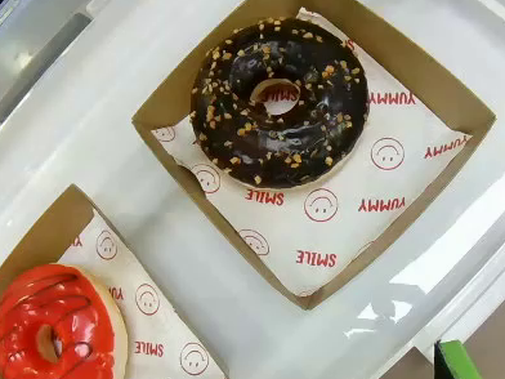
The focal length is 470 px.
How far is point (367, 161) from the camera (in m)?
0.237
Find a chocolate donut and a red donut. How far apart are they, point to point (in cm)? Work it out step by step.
Chocolate donut: pixel (264, 148), depth: about 21.8 cm
Red donut: pixel (61, 340), depth: about 23.7 cm
Gap across the image: about 15.0 cm
Depth gap = 23.7 - 21.8 = 1.9 cm
Straight-line distance = sqrt(gap across the image^2 + depth gap^2) = sqrt(15.0^2 + 1.9^2) = 15.1 cm
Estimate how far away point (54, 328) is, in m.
0.241
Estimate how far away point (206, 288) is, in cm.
25.2
